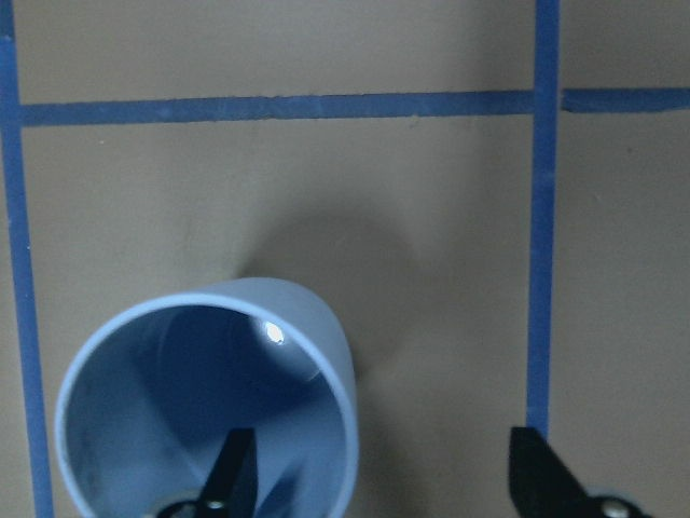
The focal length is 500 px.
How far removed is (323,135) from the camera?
216 mm

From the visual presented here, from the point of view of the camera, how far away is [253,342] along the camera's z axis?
22.7cm

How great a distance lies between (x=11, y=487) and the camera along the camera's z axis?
24.5 centimetres

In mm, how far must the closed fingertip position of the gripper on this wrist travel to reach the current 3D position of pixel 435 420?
75

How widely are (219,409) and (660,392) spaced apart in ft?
0.630

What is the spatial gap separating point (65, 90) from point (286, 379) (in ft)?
0.532

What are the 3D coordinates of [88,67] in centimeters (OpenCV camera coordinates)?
(-11.5, -8.4, 21.8)

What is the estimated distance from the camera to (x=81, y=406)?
0.442 ft

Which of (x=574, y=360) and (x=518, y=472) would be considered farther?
(x=574, y=360)

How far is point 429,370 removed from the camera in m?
0.226

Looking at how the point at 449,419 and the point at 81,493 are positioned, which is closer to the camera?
the point at 81,493

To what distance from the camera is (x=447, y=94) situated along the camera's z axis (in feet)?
0.693

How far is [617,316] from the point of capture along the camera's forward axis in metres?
0.219

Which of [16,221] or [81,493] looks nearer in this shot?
[81,493]

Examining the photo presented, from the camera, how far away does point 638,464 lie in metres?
0.226

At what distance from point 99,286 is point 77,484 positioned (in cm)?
11.9

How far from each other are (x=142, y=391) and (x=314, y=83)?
0.139 meters

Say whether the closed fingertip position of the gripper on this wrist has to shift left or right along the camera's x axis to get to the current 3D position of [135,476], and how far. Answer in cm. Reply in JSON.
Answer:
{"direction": "left", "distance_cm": 7.6}

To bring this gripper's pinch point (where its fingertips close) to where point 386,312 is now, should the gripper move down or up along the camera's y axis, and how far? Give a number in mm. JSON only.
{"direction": "up", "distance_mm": 34}

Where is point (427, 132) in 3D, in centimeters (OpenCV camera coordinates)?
(3.3, -5.4, 21.4)

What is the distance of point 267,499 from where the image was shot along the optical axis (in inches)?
6.33

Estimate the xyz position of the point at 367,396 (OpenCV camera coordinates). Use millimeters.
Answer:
(8, 63, 229)

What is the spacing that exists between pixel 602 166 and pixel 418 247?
0.277 feet

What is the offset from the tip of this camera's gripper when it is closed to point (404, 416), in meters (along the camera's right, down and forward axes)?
(0.013, 0.014, 0.069)

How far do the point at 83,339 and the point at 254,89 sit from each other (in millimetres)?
141
